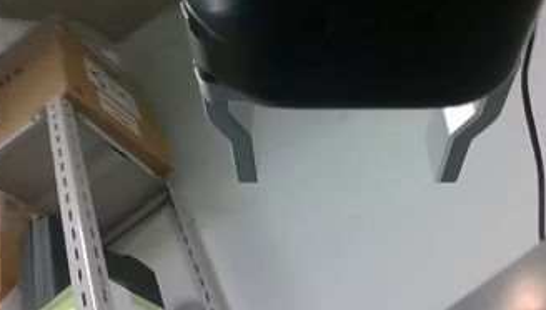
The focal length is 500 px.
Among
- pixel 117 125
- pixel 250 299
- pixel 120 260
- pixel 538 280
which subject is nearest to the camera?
pixel 538 280

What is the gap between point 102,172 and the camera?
143.0 cm

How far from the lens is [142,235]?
1.507 meters

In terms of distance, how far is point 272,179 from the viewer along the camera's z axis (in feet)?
4.533

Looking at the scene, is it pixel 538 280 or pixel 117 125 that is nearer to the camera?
pixel 538 280

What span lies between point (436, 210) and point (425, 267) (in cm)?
13.2

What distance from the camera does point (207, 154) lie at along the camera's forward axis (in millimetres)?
1563

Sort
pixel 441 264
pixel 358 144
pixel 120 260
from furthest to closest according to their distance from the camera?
1. pixel 358 144
2. pixel 120 260
3. pixel 441 264

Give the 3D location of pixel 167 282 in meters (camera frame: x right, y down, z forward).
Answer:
(-0.277, 0.336, 1.359)

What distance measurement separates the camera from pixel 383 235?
3.678ft

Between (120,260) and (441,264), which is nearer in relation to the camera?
(441,264)

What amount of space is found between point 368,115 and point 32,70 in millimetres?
918

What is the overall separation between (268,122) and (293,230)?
39.5cm

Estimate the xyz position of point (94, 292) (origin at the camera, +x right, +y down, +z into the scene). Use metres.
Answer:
(-0.280, 0.215, 0.818)

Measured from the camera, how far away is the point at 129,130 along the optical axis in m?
1.447

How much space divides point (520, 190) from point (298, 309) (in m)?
0.541

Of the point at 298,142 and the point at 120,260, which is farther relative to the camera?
the point at 298,142

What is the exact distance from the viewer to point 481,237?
1.008m

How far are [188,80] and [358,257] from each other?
1.001 m

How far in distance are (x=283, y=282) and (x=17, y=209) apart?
2.145ft

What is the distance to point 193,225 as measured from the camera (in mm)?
1421

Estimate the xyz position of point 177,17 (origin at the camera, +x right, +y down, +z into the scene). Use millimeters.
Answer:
(-402, -580, 2171)

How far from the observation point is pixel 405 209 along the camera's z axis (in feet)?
3.709
